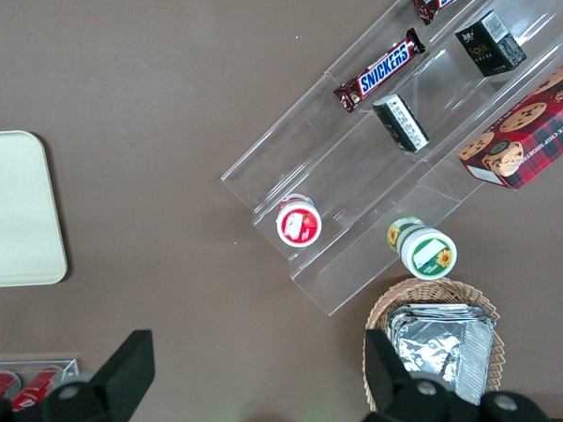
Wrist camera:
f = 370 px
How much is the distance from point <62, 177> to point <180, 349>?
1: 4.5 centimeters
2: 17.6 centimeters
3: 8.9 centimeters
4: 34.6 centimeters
4
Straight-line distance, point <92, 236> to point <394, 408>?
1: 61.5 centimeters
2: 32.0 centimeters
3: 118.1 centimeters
1
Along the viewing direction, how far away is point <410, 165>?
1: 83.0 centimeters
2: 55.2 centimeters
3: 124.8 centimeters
2
